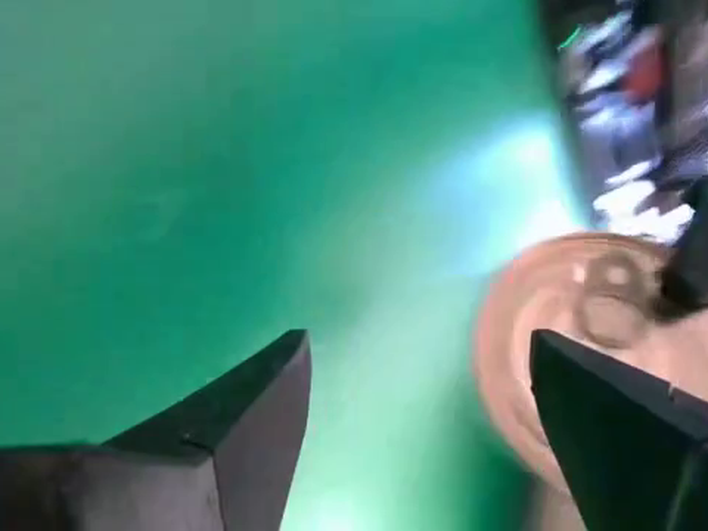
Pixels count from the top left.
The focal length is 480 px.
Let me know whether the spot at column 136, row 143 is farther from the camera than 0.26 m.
No
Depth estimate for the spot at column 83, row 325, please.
0.127 m
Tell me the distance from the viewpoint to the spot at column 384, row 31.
0.252 m
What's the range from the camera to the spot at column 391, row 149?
0.251 m
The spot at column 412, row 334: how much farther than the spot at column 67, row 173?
0.130 m
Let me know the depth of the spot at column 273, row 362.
0.087 m
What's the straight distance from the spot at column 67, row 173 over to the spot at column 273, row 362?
0.082 m
